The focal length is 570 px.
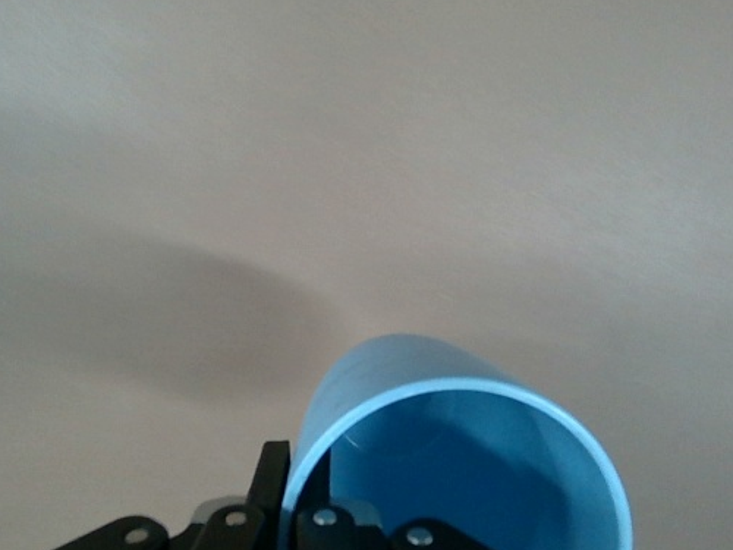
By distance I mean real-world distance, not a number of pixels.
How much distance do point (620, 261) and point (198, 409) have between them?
23.6 cm

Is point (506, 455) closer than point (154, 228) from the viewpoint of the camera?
Yes

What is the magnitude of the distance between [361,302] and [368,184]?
6.1 centimetres

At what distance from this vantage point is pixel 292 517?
0.403 feet

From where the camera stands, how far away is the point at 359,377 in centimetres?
14.9

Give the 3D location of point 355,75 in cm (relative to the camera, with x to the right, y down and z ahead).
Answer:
(-0.6, -9.7, 27.9)

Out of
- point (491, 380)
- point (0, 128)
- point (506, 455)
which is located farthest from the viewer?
point (0, 128)

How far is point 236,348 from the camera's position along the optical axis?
0.29 meters

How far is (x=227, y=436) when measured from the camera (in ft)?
0.99

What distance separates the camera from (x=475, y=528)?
0.17m

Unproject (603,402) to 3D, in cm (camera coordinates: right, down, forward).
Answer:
(12.9, 7.0, 31.7)

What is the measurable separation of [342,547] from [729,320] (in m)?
0.29

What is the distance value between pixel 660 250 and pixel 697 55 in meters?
0.10

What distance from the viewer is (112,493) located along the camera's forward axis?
0.30 m

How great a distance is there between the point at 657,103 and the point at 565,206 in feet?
0.22

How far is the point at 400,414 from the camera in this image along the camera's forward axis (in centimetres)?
23.0

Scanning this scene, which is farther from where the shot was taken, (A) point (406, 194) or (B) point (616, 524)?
(A) point (406, 194)

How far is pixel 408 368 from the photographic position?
141 mm

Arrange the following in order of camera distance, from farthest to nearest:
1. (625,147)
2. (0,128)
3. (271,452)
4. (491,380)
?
(625,147) → (0,128) → (271,452) → (491,380)

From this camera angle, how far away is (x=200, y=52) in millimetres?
269

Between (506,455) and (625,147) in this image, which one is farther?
(625,147)

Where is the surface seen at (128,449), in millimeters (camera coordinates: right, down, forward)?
(-128, 94, 296)

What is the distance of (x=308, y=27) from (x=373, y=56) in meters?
0.03
